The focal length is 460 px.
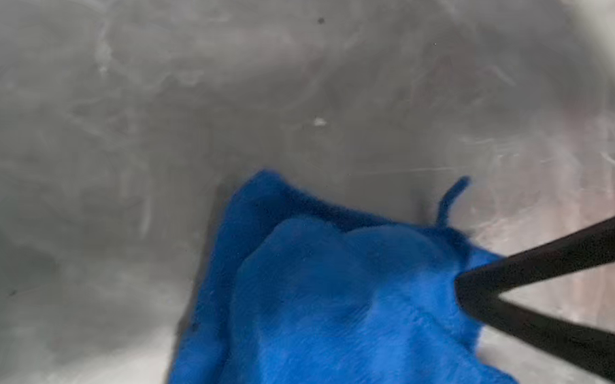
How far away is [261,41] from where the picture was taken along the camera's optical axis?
0.207m

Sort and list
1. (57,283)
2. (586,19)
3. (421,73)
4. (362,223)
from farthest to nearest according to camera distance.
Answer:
(421,73) > (362,223) > (57,283) > (586,19)

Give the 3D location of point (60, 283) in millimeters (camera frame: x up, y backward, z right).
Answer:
(-32, -162, -92)

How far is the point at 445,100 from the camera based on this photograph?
0.826ft

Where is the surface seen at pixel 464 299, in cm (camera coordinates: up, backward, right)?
(-4.2, -18.9, 6.3)

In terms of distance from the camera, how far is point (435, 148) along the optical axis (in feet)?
0.807

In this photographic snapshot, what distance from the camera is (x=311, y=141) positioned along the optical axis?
214 mm

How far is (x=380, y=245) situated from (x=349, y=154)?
0.047 meters

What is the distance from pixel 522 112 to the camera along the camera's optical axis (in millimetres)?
276

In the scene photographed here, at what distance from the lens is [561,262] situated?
0.529 feet

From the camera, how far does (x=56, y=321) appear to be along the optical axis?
0.525ft

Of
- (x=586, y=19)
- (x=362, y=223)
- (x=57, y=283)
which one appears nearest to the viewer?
(x=586, y=19)

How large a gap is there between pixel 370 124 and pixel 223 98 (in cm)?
7.5

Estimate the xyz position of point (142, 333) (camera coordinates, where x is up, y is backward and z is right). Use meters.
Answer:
(-0.052, -0.173, -0.065)

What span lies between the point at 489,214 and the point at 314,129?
0.373 ft

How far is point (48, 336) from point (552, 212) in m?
0.272

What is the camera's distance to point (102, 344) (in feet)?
0.545

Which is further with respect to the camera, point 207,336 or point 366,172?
point 366,172

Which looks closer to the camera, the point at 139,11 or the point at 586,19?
the point at 586,19

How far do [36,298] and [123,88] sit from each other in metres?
0.081

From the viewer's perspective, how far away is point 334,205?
8.27 inches

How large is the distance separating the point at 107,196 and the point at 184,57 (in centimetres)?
6.3

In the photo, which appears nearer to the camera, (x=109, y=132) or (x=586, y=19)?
(x=586, y=19)
